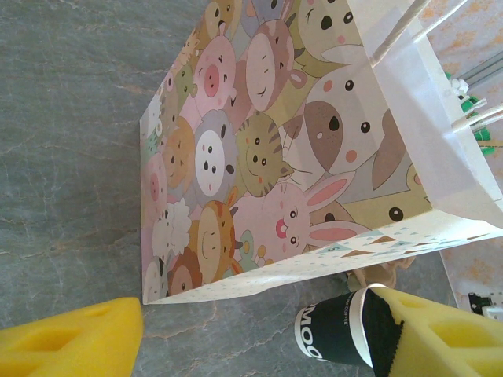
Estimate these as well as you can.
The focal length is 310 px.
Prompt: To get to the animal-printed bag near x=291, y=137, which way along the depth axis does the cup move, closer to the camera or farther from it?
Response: Closer.

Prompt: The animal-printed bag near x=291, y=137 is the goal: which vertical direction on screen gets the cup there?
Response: Up.

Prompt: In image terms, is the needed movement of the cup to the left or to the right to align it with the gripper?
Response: Left.

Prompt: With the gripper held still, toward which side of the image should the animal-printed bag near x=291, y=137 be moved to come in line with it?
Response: Left.

